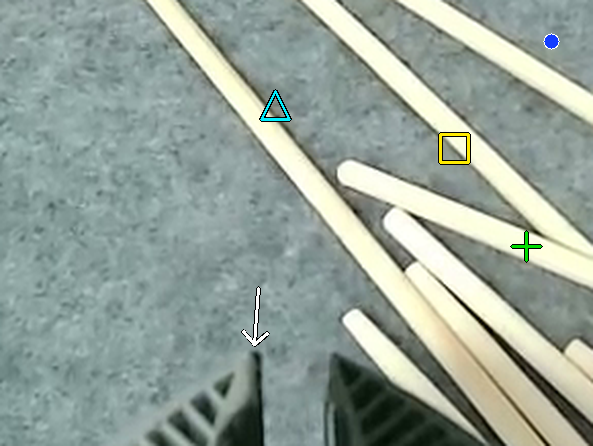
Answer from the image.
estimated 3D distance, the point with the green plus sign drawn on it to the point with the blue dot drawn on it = 2.0 inches
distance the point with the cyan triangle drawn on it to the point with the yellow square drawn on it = 1.6 inches
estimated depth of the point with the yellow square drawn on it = 7.7 inches
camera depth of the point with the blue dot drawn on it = 7.9 inches
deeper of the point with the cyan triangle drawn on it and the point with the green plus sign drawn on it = the point with the cyan triangle drawn on it
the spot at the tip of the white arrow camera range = 7.3 inches
